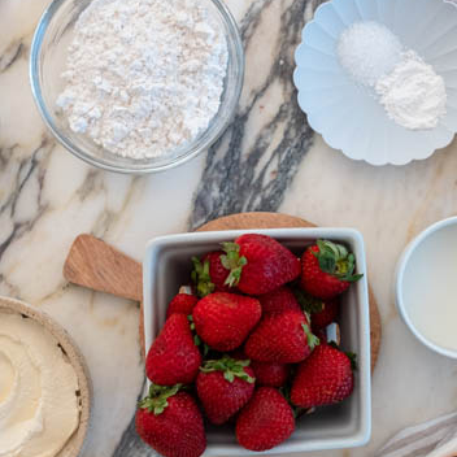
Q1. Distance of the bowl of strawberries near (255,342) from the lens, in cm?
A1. 58 centimetres.

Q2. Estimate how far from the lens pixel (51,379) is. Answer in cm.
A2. 65 centimetres or so.

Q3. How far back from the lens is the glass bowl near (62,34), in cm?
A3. It's about 67 centimetres away.

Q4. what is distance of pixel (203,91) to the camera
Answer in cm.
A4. Roughly 65 centimetres from the viewpoint.

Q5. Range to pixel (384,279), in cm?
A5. The depth is 69 centimetres.

